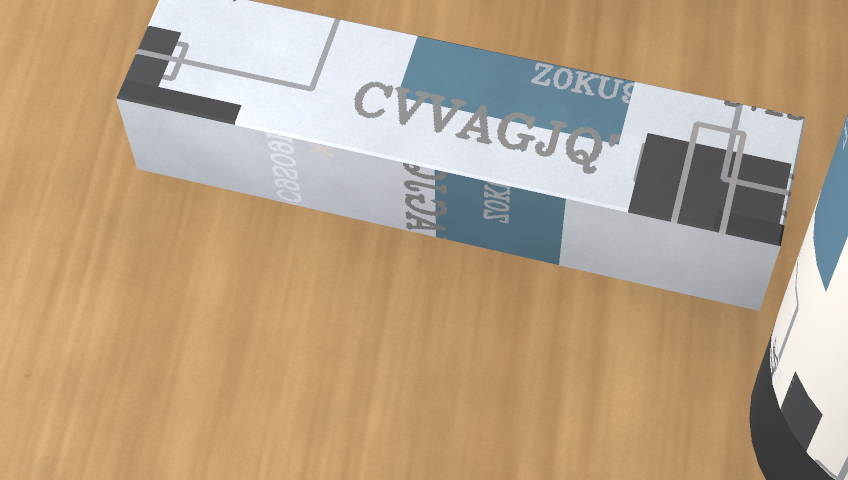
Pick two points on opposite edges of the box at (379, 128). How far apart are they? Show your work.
Physical span ≈ 20.5 cm
Edge pixels: (126, 75), (786, 215)
Apparent span = √((786 - 126)² + (215 - 75)²) = 675 px
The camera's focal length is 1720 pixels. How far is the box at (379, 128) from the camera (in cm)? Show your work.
Depth = focal length · physical span / apparent span = 1720 · 20.5 / 675 = 52.2 cm
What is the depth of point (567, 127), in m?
0.518
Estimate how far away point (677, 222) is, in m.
0.502
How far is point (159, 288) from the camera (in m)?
0.541
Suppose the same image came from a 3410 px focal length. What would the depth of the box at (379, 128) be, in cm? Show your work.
Depth = focal length · physical span / apparent span = 3410 · 20.5 / 675 = 103.6 cm
